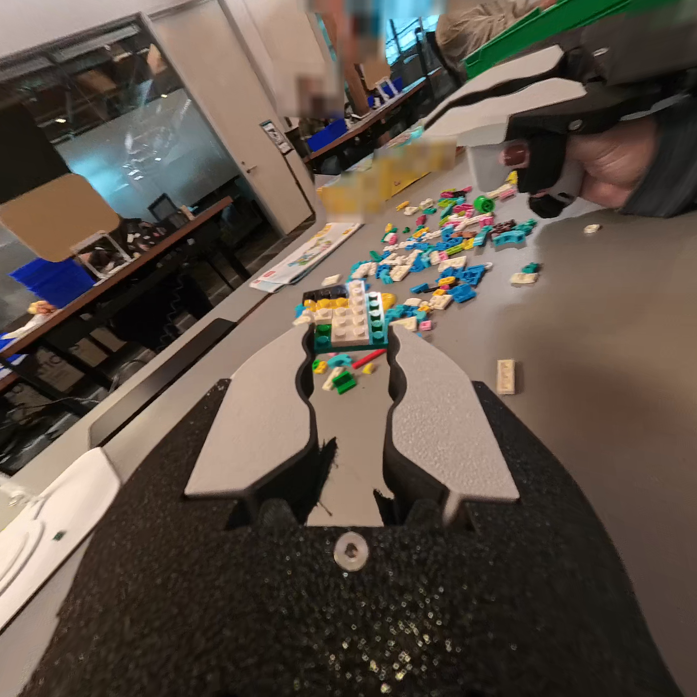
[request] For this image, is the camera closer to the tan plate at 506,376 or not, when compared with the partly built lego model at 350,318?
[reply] No.
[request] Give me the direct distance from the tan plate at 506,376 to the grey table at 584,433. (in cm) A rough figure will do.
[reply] Approximately 5 centimeters.
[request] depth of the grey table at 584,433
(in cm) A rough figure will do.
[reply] Approximately 14 centimeters.
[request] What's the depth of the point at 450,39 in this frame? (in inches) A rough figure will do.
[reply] Approximately 64 inches.
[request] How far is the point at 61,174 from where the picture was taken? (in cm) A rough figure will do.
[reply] Approximately 117 centimeters.
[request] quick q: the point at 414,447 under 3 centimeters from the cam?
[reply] No.
